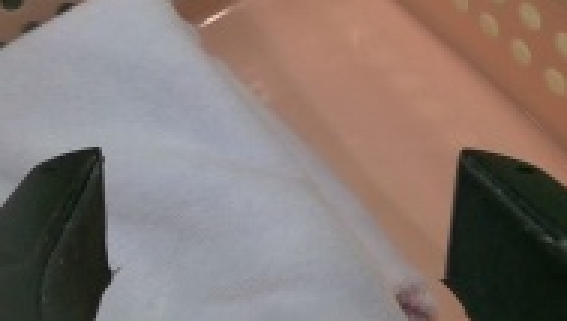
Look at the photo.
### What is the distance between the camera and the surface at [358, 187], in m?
Estimated at 0.224 m.

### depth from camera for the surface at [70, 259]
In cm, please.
I'd say 8.1 cm.

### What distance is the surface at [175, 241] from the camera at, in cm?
Close to 18.7 cm.

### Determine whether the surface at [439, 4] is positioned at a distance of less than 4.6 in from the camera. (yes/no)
no

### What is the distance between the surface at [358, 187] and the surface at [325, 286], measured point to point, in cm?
Around 6.4 cm, point to point.

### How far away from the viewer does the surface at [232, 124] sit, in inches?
7.9 in, roughly.

